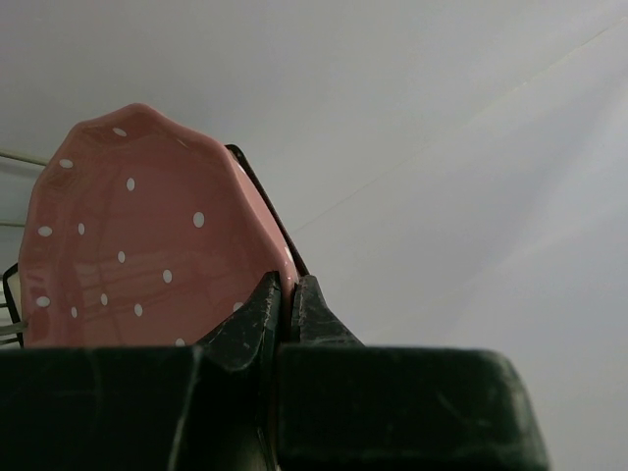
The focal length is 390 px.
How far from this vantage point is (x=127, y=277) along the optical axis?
0.20 metres

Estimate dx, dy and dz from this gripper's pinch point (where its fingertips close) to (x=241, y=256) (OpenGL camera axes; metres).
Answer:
(-0.022, 0.009, -0.014)

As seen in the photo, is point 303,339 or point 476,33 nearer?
point 303,339

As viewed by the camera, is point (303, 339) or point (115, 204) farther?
point (115, 204)

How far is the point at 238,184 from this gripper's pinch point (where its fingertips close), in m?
0.04

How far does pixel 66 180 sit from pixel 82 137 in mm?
32

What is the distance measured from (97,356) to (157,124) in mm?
167

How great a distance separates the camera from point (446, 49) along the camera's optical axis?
0.43m

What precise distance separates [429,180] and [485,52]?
0.25 m

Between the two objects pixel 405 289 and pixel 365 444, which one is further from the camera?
pixel 405 289

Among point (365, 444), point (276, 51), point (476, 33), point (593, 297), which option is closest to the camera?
point (365, 444)

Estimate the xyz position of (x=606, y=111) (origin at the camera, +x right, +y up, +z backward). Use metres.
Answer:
(0.488, 0.208, -0.619)

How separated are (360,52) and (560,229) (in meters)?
0.49

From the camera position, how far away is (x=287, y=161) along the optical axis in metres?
0.47

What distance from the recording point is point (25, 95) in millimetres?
231

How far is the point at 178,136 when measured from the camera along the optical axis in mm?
177

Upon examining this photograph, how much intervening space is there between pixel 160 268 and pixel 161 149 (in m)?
0.06

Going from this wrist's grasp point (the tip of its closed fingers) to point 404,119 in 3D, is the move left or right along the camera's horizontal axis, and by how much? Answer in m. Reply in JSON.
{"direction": "right", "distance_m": 0.143}

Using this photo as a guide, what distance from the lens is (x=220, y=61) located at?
28.2cm

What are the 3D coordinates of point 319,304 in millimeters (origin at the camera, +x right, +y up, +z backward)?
(4, -18, -107)

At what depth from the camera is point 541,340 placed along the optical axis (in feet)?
2.11

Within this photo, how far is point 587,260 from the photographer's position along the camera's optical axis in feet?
2.05

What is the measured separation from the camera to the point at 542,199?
25.43 inches

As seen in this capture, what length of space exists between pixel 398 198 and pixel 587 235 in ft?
1.02

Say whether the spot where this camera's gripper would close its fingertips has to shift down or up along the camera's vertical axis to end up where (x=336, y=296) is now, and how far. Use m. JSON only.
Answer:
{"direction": "down", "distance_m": 0.094}

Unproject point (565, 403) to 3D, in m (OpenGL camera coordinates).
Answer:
(0.429, -0.272, -0.630)

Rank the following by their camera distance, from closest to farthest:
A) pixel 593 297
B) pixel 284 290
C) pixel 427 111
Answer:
pixel 284 290 → pixel 427 111 → pixel 593 297
